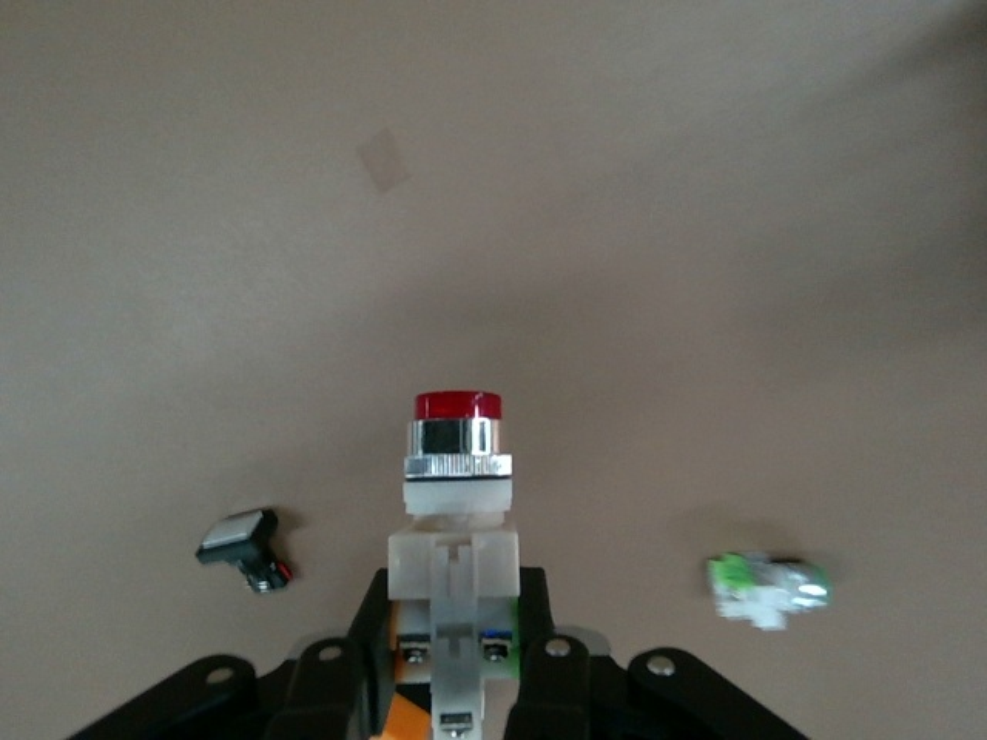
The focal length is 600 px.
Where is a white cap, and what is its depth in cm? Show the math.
Pixel: (458, 497)
Edges: (406, 498), (511, 495)
Size in the image = √((511 - 406)² + (498 - 495)²) = 105 px
Physical size ≈ 2.5 cm
Distance = focal length · physical size / size in the image = 600 · 2.5 / 105 = 14.3 cm
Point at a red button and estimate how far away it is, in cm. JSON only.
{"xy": [455, 463], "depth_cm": 14.3}
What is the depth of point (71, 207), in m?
0.38
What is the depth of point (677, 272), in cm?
33.1
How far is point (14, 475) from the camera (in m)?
0.46
